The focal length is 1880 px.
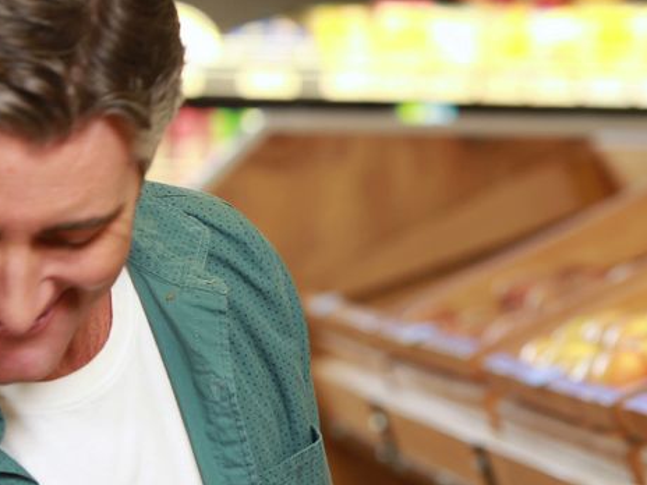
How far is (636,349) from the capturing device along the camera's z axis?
3062mm

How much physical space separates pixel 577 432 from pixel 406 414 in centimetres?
70

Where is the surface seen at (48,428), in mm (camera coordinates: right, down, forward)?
(-199, 135, 1372)

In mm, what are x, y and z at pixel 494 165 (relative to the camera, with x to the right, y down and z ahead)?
(415, -188, 4554)

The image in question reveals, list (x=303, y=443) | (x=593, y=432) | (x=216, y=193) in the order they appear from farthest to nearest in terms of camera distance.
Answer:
(x=216, y=193)
(x=593, y=432)
(x=303, y=443)

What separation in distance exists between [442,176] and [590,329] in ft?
4.42

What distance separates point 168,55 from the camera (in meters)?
1.24

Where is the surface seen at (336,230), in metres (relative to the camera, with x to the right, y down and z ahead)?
(0.03, -0.03, 4.56)

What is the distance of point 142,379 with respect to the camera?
1458 mm

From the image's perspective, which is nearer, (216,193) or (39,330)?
(39,330)

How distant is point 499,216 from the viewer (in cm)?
454

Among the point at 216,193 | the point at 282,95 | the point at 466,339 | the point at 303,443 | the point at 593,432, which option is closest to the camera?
the point at 303,443

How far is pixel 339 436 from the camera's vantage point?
4.27m

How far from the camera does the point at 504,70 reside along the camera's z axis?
256 inches

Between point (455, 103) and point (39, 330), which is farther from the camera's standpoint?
point (455, 103)

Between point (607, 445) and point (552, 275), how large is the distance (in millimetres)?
1199

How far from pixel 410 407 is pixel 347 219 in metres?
1.05

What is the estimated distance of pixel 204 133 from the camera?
21.4ft

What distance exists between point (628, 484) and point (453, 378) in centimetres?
78

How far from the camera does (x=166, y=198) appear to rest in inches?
63.2

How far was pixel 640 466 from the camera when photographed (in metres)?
2.70

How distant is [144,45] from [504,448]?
1.96m

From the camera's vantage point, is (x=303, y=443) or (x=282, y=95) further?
(x=282, y=95)
